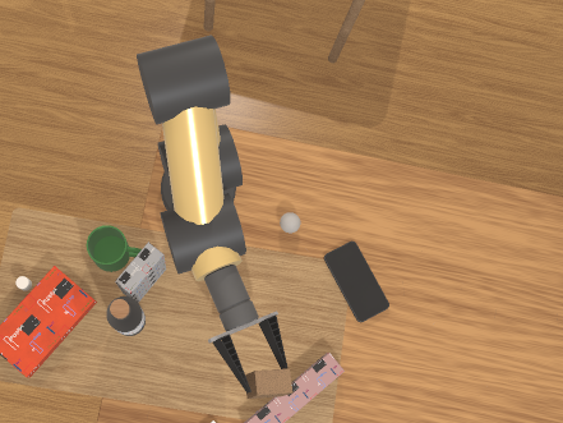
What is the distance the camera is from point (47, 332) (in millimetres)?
1351

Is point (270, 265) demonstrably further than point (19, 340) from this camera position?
Yes

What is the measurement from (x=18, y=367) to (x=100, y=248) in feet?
0.861

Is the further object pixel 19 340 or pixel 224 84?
pixel 19 340

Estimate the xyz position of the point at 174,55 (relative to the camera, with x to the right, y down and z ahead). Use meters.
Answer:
(-0.160, -0.232, 1.136)

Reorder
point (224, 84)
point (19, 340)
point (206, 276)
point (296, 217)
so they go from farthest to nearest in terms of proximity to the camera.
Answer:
point (296, 217), point (19, 340), point (206, 276), point (224, 84)

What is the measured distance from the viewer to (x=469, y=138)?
2.290 metres

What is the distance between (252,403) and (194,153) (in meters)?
0.504

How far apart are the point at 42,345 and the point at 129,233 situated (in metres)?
0.264

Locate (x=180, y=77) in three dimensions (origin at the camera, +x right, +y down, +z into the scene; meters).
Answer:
(-0.149, -0.198, 1.126)

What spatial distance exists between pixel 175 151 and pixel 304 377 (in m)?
0.494

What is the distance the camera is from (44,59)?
2.181 m

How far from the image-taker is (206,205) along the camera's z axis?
1220mm

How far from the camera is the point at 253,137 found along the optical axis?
152.0cm

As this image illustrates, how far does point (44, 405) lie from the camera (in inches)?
77.63

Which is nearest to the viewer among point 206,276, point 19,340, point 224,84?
point 224,84

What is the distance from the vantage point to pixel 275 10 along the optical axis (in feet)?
7.557

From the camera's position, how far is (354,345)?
1.454m

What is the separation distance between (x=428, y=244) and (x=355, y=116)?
823 mm

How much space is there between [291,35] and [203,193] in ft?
3.934

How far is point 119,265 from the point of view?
4.538 feet

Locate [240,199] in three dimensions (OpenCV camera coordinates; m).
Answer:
(-0.080, -0.023, 1.489)
